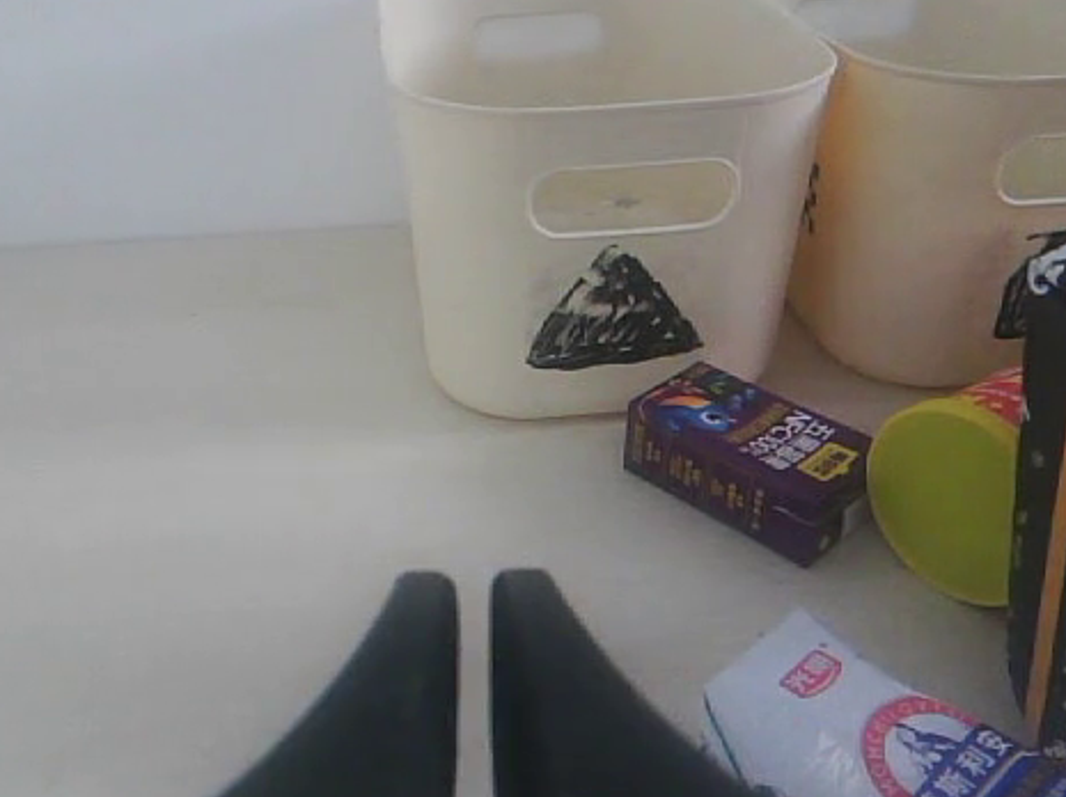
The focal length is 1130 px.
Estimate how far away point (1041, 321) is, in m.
0.271
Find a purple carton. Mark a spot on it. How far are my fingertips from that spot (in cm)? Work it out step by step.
Where the fingertips would meet: pixel (492, 691), depth ≈ 12.0 cm
Purple carton: pixel (753, 459), depth ≈ 40.1 cm
Forward = object depth - fingertip depth = 40.1 - 12.0 = 28.1 cm
Right of the fingertips ≈ 9.6 cm
Down from the fingertips ≈ -0.8 cm
Straight-line distance = sqrt(forward^2 + right^2 + down^2) = sqrt(28.1^2 + 9.6^2 + (-0.8)^2) = 29.7 cm
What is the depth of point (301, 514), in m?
0.434
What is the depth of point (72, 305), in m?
0.594
